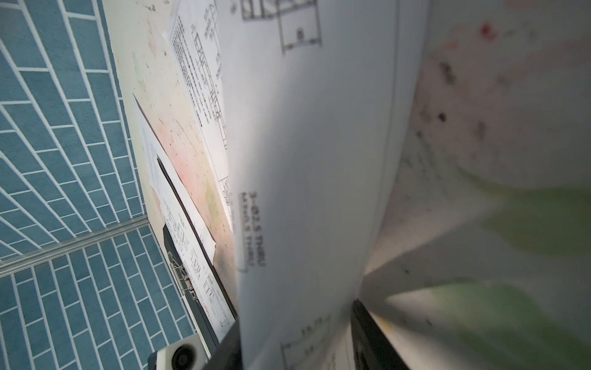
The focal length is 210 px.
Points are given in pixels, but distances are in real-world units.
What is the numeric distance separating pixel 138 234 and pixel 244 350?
1.020 m

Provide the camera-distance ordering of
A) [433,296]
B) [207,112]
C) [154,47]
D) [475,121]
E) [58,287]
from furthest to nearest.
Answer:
[58,287] → [154,47] → [207,112] → [433,296] → [475,121]

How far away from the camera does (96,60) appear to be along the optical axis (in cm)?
39.4

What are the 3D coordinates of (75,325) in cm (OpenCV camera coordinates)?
(-71.1, 39.0, 65.3)

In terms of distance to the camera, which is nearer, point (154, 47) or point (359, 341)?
point (359, 341)

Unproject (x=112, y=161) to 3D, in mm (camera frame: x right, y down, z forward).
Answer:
(-527, -84, 583)

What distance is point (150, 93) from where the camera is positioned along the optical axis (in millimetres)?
266

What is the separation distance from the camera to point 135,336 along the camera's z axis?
69.9cm

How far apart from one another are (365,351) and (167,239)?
55.5 centimetres

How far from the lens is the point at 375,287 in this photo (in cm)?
8.9

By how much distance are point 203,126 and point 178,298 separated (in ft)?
2.825

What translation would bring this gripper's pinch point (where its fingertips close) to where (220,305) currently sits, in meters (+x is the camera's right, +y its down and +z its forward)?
(-0.117, 0.106, 0.215)

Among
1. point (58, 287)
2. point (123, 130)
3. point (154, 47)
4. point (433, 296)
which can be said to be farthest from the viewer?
point (58, 287)

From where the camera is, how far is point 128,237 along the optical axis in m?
0.826

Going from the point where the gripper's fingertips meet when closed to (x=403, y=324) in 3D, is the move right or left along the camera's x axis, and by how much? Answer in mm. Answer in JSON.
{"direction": "right", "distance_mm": 43}

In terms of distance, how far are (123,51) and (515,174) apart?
0.444 meters

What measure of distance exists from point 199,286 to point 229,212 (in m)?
0.285

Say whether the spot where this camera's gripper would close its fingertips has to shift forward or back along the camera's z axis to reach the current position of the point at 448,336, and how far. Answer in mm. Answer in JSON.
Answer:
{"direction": "back", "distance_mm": 23}

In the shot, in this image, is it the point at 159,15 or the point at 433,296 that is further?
the point at 159,15

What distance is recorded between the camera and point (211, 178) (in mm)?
191

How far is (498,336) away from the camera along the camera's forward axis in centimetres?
6.1

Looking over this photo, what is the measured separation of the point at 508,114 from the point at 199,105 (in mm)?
178

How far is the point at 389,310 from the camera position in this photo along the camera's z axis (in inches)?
3.42

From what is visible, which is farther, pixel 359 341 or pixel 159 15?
pixel 159 15

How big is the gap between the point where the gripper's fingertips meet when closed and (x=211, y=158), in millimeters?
136

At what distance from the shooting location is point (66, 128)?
0.454m

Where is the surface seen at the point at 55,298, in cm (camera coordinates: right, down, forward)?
(-78.5, 31.4, 66.2)
